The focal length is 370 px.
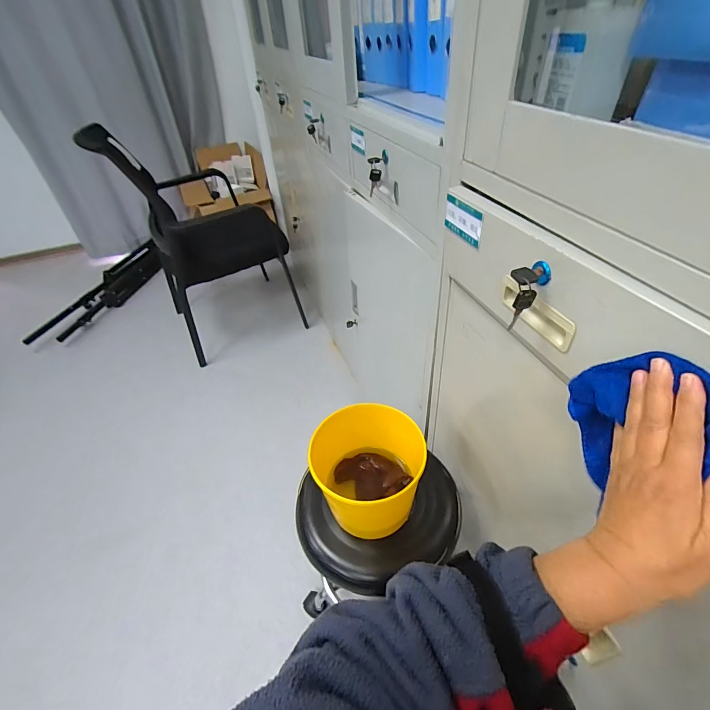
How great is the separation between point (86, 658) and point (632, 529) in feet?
4.391

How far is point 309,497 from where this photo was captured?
2.471 feet

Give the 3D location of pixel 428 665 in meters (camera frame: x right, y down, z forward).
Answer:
(0.047, 0.196, 0.235)

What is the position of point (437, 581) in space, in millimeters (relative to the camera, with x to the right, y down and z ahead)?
(61, 167, 273)

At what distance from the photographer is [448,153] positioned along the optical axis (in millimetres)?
513

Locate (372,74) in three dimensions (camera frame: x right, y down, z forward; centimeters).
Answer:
(4.6, -75.7, 100.3)

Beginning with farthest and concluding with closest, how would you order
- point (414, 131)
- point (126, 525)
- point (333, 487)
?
1. point (126, 525)
2. point (333, 487)
3. point (414, 131)

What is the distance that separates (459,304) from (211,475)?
1141mm

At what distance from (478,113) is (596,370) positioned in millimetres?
315

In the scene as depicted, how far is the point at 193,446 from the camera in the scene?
152.4cm

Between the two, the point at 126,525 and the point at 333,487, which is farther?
the point at 126,525

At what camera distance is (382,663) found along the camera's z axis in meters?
0.237

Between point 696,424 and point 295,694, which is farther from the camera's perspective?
point 696,424

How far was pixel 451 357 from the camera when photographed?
67.8 cm

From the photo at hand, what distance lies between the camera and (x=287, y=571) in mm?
1204

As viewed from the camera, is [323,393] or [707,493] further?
[323,393]

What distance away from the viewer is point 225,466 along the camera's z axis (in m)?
1.385

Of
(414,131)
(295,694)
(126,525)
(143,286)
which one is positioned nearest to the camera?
(295,694)

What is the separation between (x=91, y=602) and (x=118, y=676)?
0.201 m

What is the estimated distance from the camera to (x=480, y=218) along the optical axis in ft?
1.445

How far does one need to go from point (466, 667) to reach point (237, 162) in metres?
2.857

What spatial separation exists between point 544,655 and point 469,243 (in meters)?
0.413

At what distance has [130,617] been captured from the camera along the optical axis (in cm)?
104.5
